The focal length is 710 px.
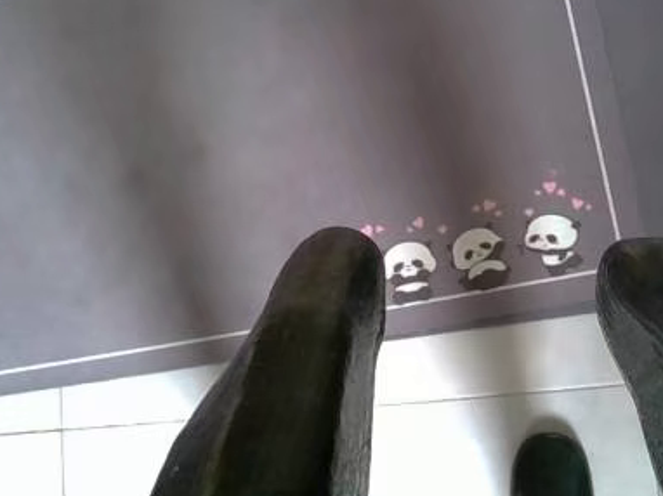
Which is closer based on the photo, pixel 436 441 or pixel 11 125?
pixel 436 441

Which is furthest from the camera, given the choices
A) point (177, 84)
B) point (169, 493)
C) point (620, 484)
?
point (177, 84)

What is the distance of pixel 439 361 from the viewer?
0.657 meters

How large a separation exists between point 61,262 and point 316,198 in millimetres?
294

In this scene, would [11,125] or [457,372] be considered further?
[11,125]

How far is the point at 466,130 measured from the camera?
0.656 m

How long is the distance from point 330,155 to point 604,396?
34.9cm

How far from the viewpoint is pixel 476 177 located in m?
0.651

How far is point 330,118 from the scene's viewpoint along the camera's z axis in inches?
27.53

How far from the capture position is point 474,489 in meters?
0.640

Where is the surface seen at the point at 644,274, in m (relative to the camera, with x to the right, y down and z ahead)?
(0.038, 0.003, 0.080)

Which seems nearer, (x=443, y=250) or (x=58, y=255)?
(x=443, y=250)

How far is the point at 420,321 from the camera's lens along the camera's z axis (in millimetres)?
660

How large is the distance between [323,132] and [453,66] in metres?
0.145

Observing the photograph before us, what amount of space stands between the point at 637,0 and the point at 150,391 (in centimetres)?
62.1

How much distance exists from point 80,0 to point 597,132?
57.9 cm

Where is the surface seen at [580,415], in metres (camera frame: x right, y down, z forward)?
(0.228, 0.154, 0.616)

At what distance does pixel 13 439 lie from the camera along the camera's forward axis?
0.788 m

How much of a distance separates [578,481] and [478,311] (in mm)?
175

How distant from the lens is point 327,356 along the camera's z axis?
0.069 metres

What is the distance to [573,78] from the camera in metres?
0.629

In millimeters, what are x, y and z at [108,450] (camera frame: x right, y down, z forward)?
(-230, 210, 755)

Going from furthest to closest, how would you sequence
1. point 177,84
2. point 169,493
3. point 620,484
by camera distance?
1. point 177,84
2. point 620,484
3. point 169,493
